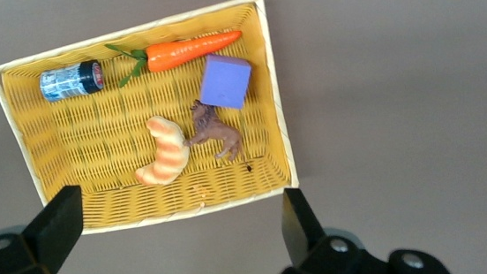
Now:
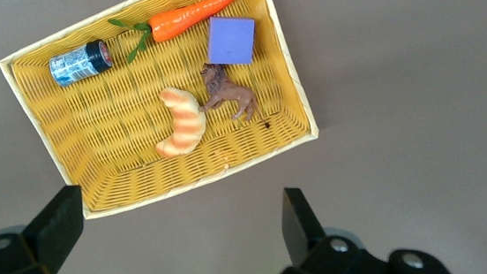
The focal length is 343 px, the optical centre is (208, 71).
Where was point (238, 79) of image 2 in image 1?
[227, 118]
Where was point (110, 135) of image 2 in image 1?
[92, 154]
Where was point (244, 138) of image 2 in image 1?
[225, 177]
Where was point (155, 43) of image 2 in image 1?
[150, 72]
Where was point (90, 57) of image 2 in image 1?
[82, 78]
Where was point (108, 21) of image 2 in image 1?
[105, 46]
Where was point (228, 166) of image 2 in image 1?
[204, 204]
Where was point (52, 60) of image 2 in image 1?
[43, 75]
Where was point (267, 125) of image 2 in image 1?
[249, 168]
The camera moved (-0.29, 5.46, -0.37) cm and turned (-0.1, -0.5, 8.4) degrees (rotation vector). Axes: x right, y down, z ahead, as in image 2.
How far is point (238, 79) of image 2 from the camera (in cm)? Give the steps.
Same point in image 1: (227, 118)
Lens distortion: small
Without the rotation = (227, 118) rotated by (0.1, 0.5, -8.4) degrees = (237, 114)
Parallax in y = 114 − 79 = 35 px
Pixels from centre = 114 − 71 = 43 px
Depth = (focal length × move down − pixels from centre × move ahead) / parallax = (343 × 5.46 − 43 × (-0.37)) / 35 = (1872.78 − (-15.91)) / 35 = 1888.69 / 35 = 54.0 cm
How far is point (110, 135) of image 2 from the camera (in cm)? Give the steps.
Same point in image 1: (92, 154)
Lens distortion: small
Without the rotation = (92, 154) rotated by (0.1, 0.5, -8.4) degrees = (109, 169)
Parallax in y = 169 − 135 = 34 px
Pixels from centre = 169 − 71 = 98 px
Depth = (focal length × move down − pixels from centre × move ahead) / parallax = (343 × 5.46 − 98 × (-0.37)) / 34 = (1872.78 − (-36.26)) / 34 = 1909.04 / 34 = 56.1 cm
